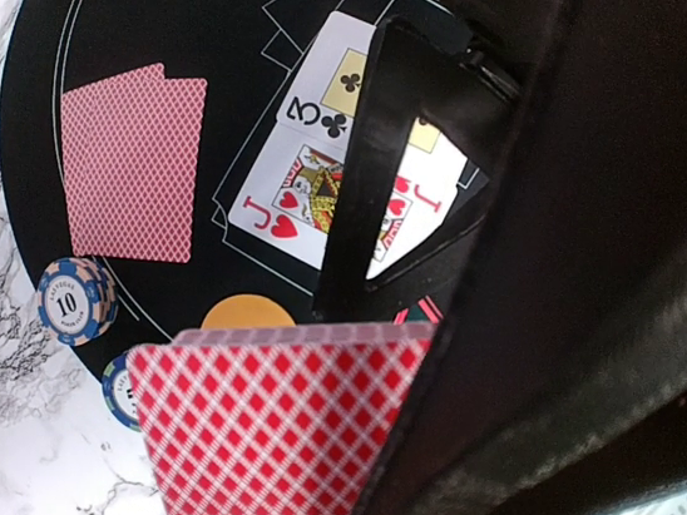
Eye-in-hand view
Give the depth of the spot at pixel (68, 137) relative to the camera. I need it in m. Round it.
0.18
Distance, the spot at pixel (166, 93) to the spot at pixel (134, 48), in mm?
35
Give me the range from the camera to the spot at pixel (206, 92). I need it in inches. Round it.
7
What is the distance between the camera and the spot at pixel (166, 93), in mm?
184
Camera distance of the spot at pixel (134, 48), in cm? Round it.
18
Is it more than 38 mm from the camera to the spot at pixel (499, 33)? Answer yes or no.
yes
